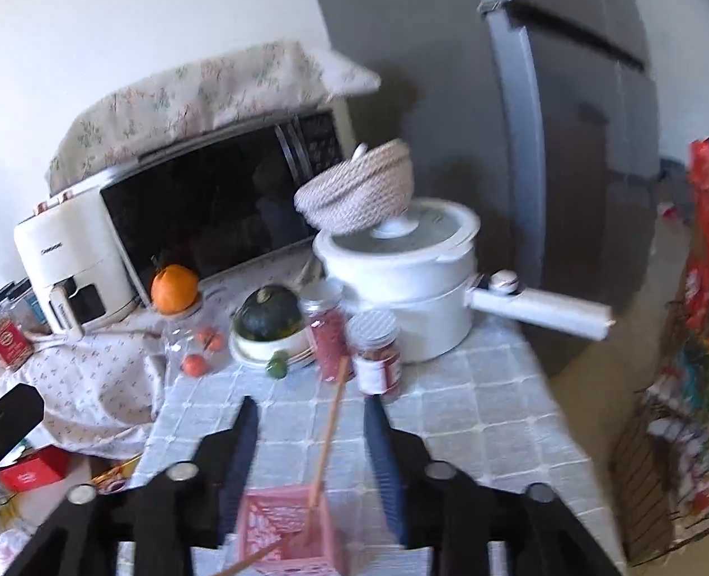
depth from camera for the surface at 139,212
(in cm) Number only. 50.3
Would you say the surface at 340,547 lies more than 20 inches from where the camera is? No.
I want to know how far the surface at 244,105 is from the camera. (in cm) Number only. 50.4
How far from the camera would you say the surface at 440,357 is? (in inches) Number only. 19.6
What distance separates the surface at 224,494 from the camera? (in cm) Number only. 6.7
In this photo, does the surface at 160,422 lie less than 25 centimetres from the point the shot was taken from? No.
